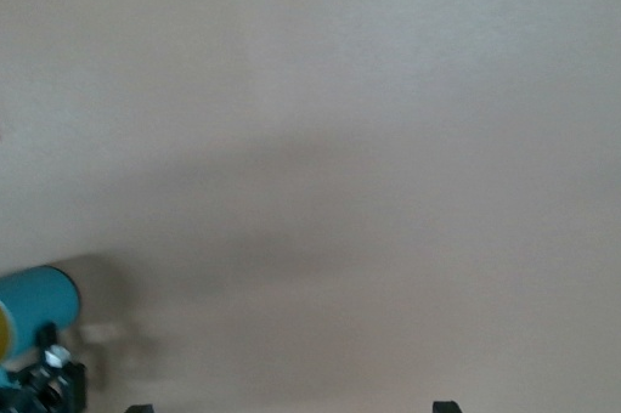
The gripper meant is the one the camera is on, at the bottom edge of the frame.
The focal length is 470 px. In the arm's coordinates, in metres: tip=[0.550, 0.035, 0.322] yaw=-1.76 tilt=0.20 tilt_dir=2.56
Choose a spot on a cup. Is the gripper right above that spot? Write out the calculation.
Cup: pixel (10, 311)
Where the gripper would land: (337, 203)
Gap right in the picture ≈ -0.285 m
Gap up in the picture ≈ -0.076 m
Picture right, in the arm's axes = (cos(yaw), sin(yaw)) = (cos(-1.76), sin(-1.76)) = (-0.188, -0.982)
Picture up, in the arm's axes = (-sin(yaw), cos(yaw)) = (0.982, -0.188)
Move = gap right · picture right + gap up · picture up = -0.285 · (-0.188, -0.982) + (-0.076) · (0.982, -0.188) = (-0.021, 0.294) m
Goal = tip + move = (0.550, 0.035) + (-0.021, 0.294) = (0.529, 0.329) m
Length of the move = √((-0.021)² + 0.294²) = 0.295 m
Lined up (within 0.02 m)? 0.295 ≥ 0.02, so no
